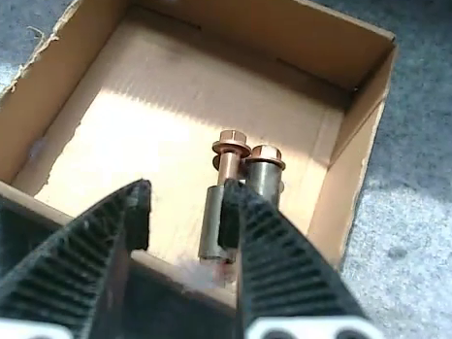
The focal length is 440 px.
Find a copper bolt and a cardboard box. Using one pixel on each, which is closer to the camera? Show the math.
Copper bolt: pixel (230, 148), depth ≈ 22.7 cm
Cardboard box: pixel (175, 50), depth ≈ 27.1 cm
Compare the depths: 22.7 < 27.1
Closer to the camera: copper bolt
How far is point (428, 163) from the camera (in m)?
0.250
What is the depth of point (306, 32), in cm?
24.3
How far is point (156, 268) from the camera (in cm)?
16.5
